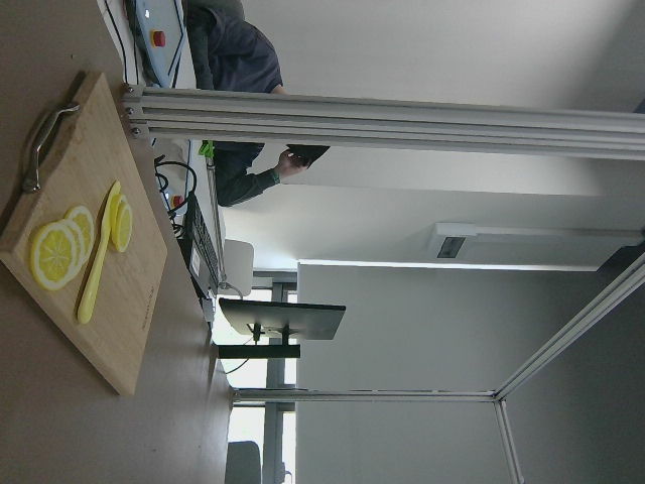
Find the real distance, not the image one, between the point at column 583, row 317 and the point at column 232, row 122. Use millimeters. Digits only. 959
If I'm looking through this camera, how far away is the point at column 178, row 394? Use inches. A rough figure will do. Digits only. 36
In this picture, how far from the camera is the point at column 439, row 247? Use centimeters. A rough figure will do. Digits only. 296
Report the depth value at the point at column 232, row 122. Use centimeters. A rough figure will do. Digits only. 60
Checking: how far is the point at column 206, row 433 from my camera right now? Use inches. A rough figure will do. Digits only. 46
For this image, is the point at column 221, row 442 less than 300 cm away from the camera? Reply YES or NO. YES.
